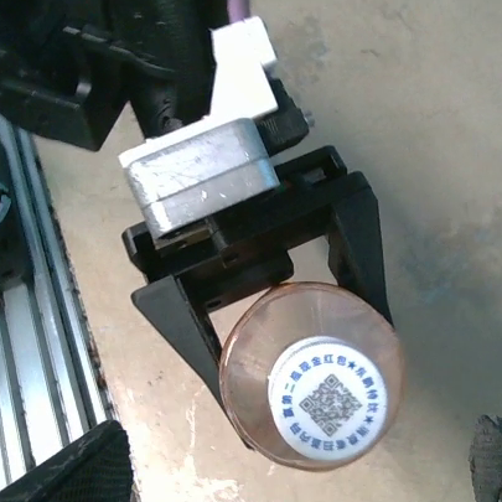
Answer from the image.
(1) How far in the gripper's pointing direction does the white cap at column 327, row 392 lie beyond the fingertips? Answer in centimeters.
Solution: 2.3
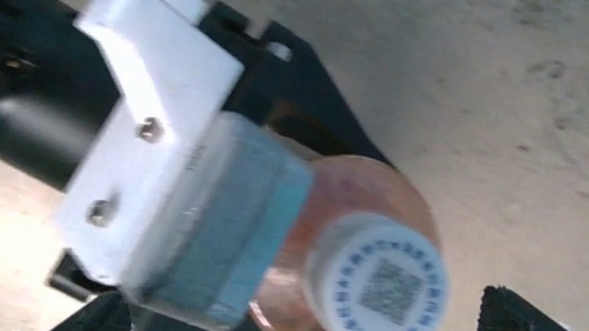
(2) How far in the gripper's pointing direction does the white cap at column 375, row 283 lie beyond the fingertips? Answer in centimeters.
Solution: 1.2
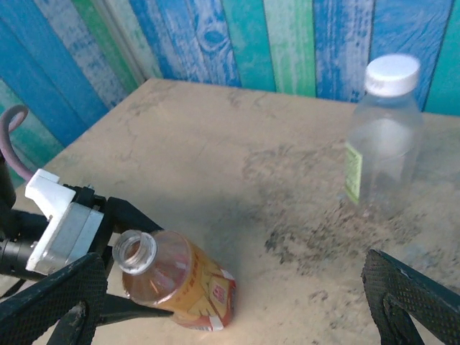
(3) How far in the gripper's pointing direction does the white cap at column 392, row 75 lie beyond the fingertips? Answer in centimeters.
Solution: 16.8
